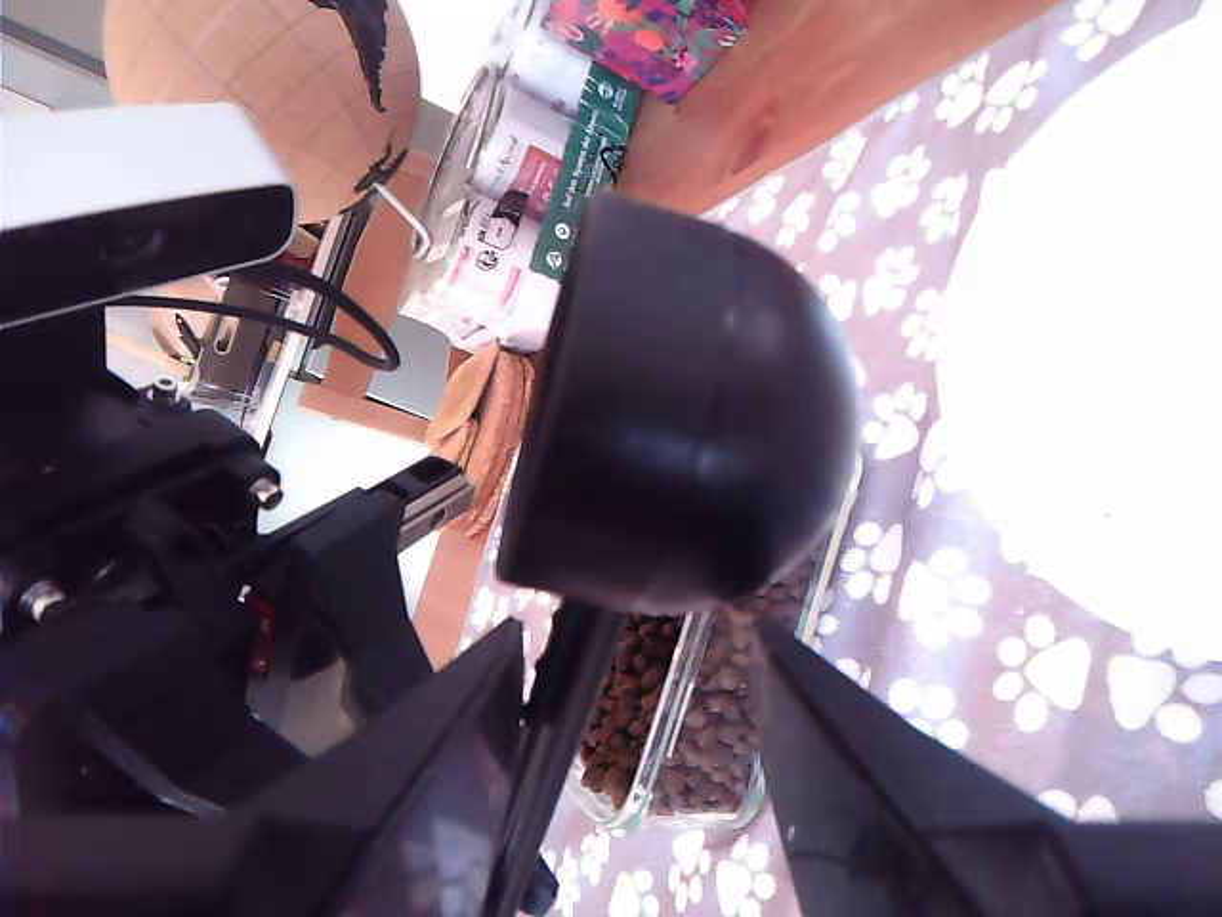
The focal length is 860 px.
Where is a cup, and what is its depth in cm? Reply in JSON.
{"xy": [678, 402], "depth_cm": 8.1}
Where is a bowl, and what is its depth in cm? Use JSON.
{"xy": [1108, 344], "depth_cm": 27.4}
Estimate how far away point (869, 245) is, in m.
0.403
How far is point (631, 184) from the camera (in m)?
0.737
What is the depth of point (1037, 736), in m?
0.252
